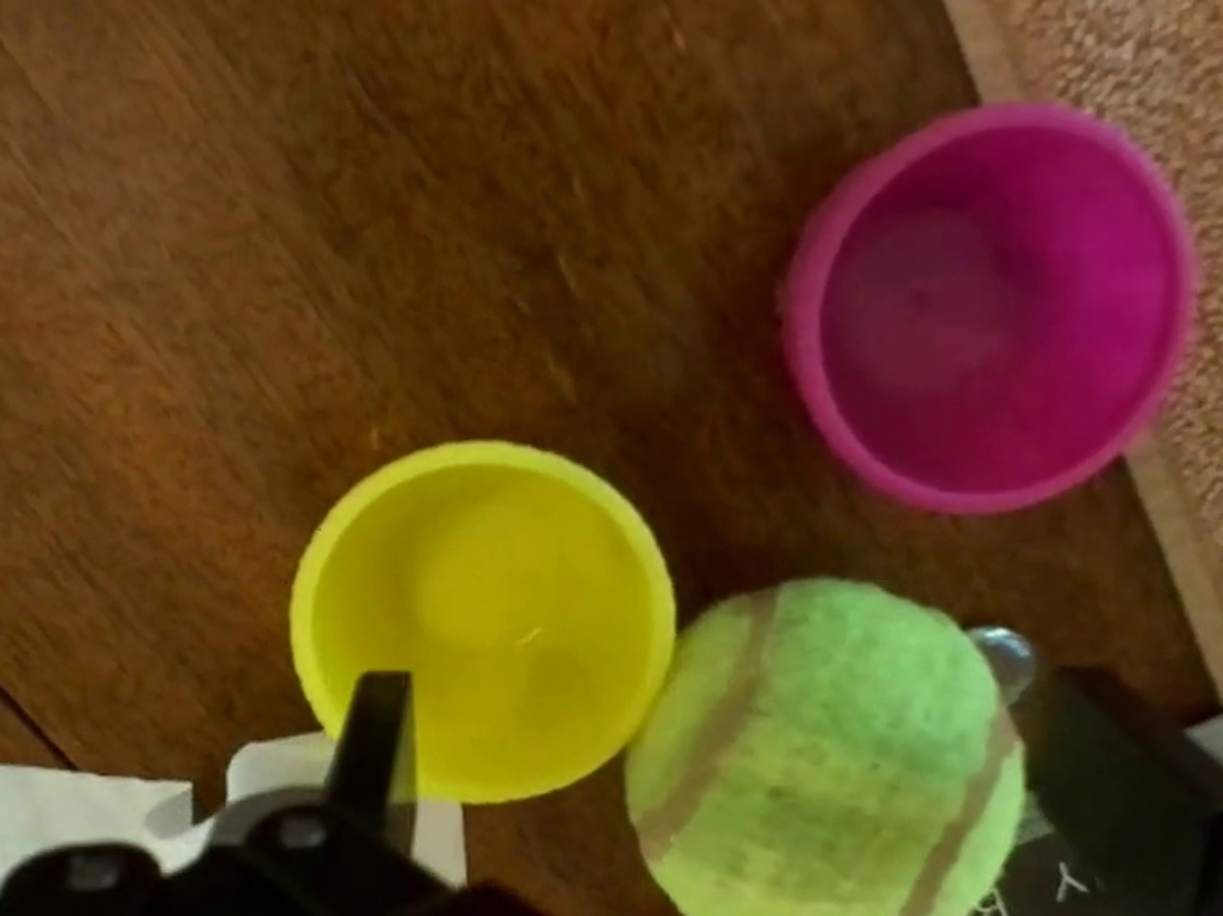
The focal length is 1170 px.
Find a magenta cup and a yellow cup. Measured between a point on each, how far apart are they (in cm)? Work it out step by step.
Magenta cup: at (991, 309), depth ≈ 20.1 cm
Yellow cup: at (509, 595), depth ≈ 21.2 cm
Gap across the image ≈ 9.7 cm
Depth gap = 21.2 - 20.1 = 1.1 cm
Straight-line distance = √(gap across the image² + depth gap²) = √(9.7² + 1.1²) = 9.8 cm
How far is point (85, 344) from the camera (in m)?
0.198
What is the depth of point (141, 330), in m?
0.197
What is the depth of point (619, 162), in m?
0.194
